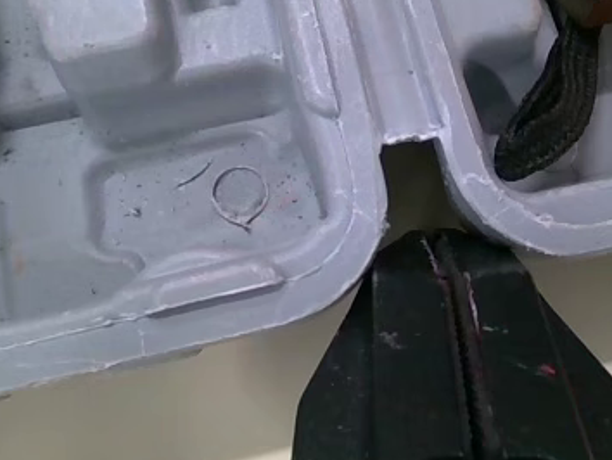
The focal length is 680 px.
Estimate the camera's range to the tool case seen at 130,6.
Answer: From where the picture was taken, the tool case seen at 130,6 is about 9.7 cm away.
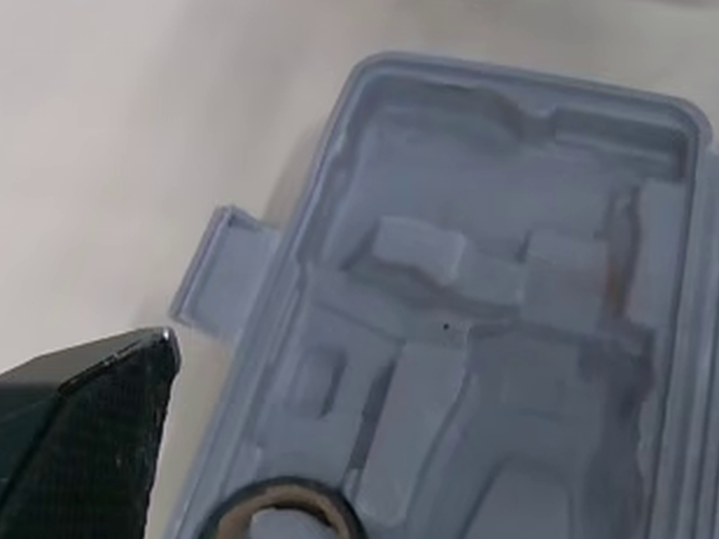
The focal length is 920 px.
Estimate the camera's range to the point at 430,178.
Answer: From where the picture was taken, the point at 430,178 is about 29.9 cm away.
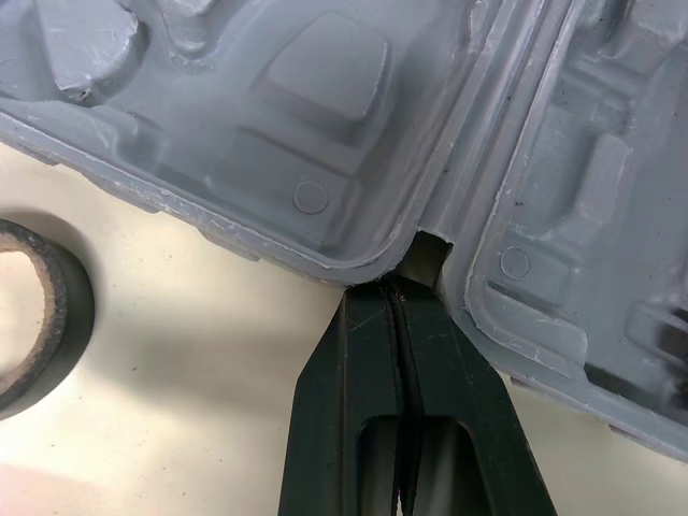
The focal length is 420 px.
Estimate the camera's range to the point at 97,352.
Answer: From where the picture was taken, the point at 97,352 is about 9.3 cm away.
